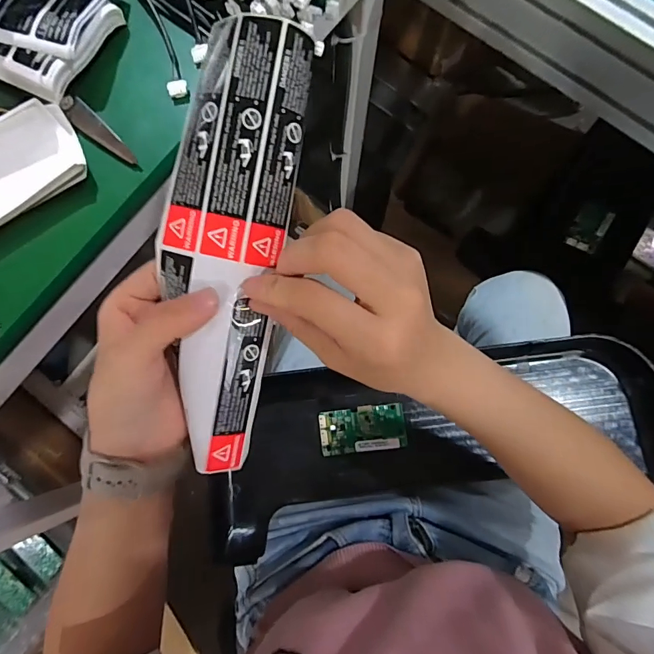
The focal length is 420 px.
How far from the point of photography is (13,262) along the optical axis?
31.9 centimetres

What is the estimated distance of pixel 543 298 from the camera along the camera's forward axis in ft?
1.747

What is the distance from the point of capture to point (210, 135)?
21.7 cm

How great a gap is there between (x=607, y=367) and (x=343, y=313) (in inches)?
16.89

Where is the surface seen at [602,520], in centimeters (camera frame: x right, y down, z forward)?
(19.2, 13.5, 29.7)

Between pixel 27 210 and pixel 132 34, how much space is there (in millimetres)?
174

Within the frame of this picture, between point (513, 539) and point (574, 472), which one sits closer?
point (574, 472)

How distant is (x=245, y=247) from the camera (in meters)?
0.225

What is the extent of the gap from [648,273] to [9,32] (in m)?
1.193

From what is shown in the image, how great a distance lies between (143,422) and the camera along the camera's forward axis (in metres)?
0.237

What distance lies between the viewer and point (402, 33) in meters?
1.038

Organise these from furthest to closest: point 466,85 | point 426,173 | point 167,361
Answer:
point 466,85 > point 426,173 > point 167,361

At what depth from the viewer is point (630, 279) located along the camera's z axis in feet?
3.304

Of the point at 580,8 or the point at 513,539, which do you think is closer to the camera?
the point at 580,8

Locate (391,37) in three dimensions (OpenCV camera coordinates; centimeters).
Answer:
(16.4, -73.5, 106.0)

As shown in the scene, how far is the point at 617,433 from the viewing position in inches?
18.69

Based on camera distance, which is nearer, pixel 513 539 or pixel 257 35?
pixel 257 35

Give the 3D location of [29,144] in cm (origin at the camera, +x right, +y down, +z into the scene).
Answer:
(-23.0, -14.2, 32.3)

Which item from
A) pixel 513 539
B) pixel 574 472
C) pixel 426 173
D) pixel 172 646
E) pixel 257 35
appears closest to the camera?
pixel 257 35

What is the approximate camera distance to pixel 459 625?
10.10 inches

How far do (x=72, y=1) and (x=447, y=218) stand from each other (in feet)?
2.843

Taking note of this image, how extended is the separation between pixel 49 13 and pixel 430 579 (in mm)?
505

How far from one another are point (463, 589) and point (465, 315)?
37.8 centimetres
